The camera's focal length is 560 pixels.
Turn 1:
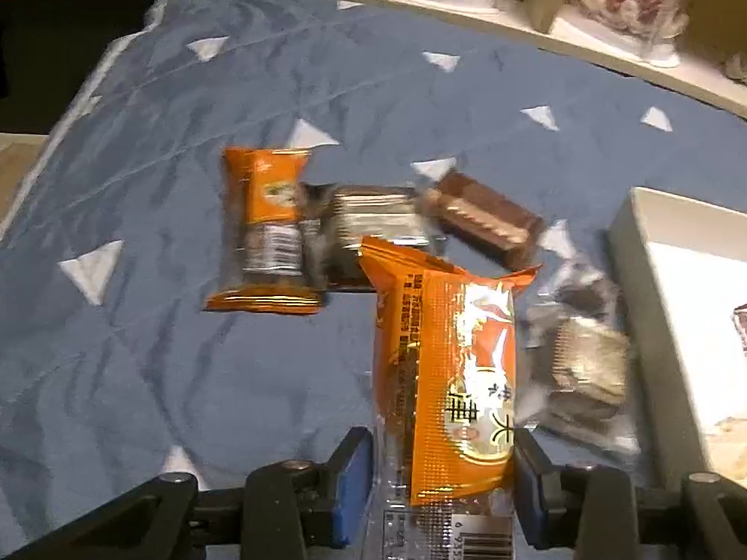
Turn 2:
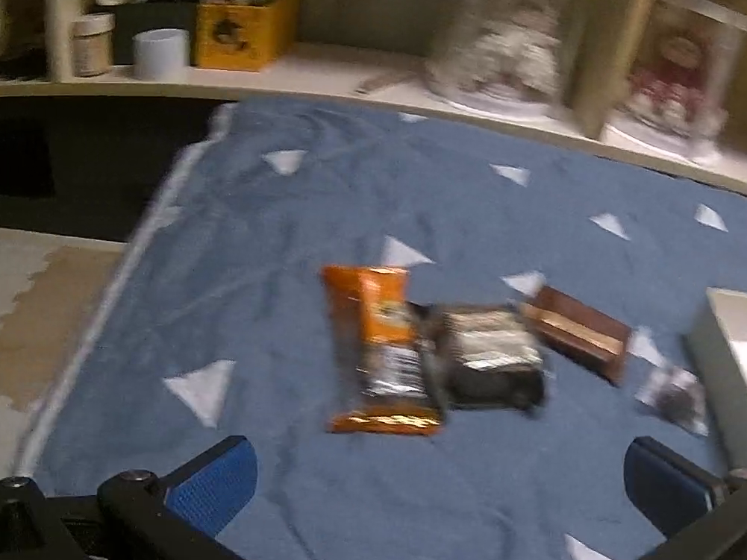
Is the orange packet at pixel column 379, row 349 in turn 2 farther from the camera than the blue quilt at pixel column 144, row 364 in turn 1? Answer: yep
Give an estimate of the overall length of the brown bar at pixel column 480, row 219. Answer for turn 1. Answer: about 9 centimeters
